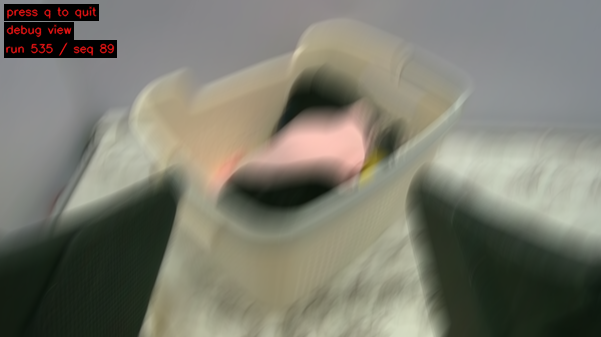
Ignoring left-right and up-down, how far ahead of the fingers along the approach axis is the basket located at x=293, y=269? 6.2cm.
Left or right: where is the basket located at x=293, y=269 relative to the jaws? Left.
